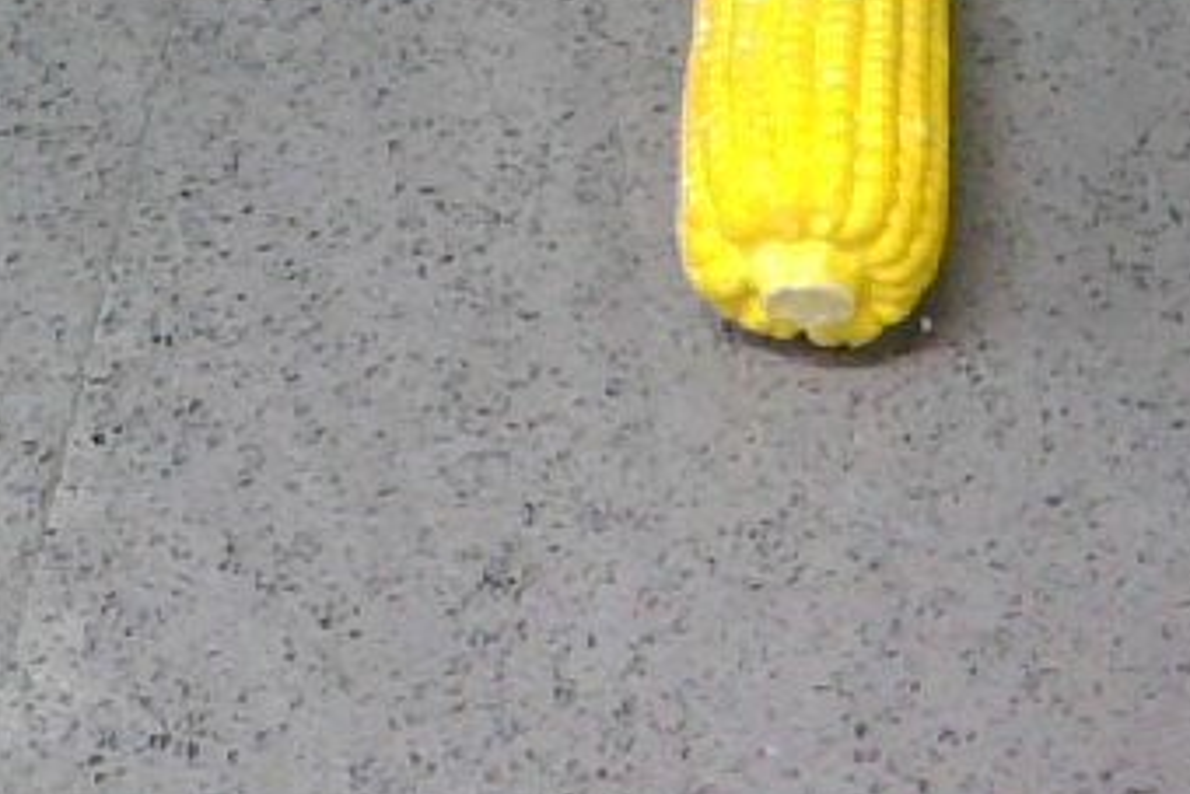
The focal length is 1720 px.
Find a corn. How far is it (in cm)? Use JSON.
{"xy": [813, 194], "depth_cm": 30.7}
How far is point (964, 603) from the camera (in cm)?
31.4
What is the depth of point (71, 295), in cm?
34.3
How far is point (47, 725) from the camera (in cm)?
30.0
